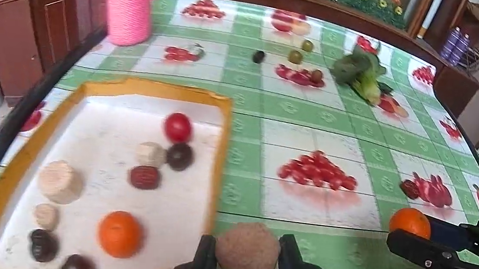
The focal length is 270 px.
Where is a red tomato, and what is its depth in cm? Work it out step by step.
Position in the image: (177, 128)
Endpoints: (162, 128), (192, 128)
Apparent size = 192 - 162 = 30 px
True size ~ 3.0 cm
Distance from the camera = focal length * true size / apparent size = 270 * 3.0 / 30 = 27.0 cm
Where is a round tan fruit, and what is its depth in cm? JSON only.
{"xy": [247, 253], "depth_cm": 10.7}
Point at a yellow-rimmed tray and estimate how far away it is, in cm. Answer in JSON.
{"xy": [223, 134], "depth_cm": 24.5}
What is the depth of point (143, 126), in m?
0.274
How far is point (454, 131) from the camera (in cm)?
46.3
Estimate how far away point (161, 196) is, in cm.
22.7
